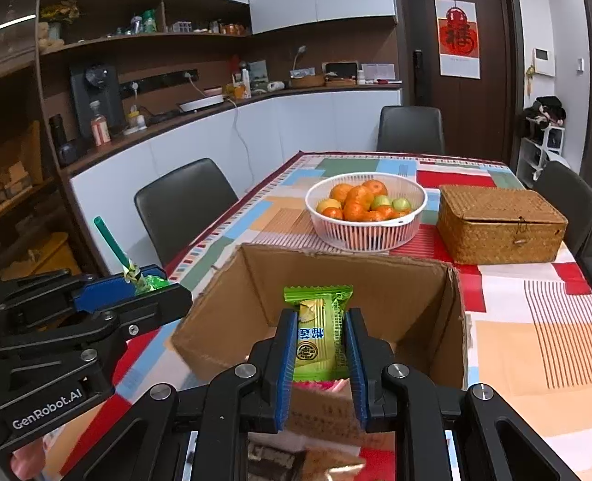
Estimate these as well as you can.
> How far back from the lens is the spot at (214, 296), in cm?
27.1 centimetres.
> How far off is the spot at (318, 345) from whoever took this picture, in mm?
108 millimetres.
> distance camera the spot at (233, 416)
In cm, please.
6.0 centimetres.
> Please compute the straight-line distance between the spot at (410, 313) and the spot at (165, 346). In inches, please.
14.0 inches.
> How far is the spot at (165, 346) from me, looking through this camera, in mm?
390 millimetres.
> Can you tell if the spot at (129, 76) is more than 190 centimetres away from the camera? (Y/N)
N.
